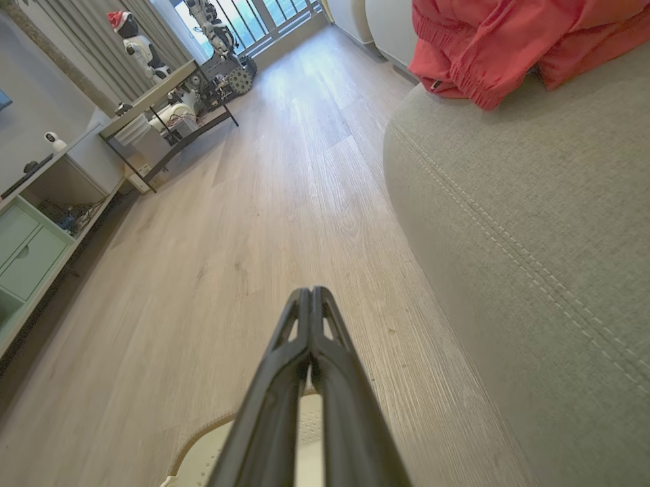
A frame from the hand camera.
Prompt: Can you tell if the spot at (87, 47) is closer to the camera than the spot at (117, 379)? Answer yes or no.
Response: no

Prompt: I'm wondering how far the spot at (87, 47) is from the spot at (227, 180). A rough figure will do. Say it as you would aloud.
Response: ninety-nine inches

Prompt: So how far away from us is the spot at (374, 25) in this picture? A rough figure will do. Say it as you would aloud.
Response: fifty-two inches

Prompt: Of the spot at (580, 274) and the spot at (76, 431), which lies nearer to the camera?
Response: the spot at (580, 274)

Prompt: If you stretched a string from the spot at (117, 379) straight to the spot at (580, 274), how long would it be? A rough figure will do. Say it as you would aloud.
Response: forty-five inches

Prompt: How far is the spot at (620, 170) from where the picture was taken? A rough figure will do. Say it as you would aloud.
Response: seven inches

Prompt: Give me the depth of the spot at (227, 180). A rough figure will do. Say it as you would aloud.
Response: sixty-four inches

